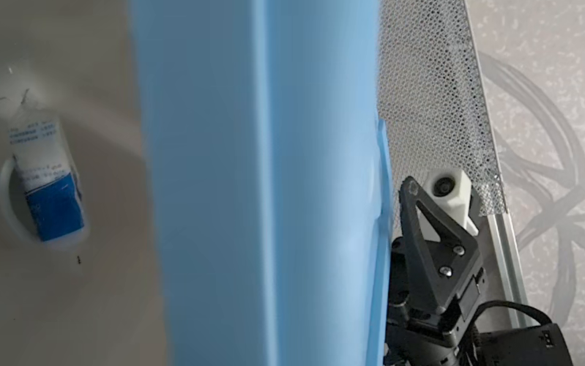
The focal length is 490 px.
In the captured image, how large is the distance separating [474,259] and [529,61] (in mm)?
375

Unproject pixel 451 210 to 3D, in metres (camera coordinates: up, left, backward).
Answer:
(-0.019, -0.129, -0.410)

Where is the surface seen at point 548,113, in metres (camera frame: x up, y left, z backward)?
(0.088, -0.333, -0.649)

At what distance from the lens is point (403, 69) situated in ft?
2.125

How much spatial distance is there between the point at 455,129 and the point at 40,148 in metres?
0.512

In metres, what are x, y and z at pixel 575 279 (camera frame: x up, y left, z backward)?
(-0.124, -0.402, -0.735)

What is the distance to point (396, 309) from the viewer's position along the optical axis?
35.3 centimetres

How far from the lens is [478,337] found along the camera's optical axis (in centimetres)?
40.7

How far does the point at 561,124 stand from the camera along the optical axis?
65.1 centimetres

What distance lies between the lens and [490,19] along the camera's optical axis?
0.616 meters

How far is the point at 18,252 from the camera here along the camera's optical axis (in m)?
0.375

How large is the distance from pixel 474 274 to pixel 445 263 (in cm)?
2.9

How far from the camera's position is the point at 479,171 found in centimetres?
65.8

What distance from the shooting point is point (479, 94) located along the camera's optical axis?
2.033 feet

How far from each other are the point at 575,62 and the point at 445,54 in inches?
6.31

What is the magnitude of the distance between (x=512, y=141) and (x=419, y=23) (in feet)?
0.656

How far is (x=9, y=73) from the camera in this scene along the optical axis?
15.07 inches

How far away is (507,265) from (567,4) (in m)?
0.336
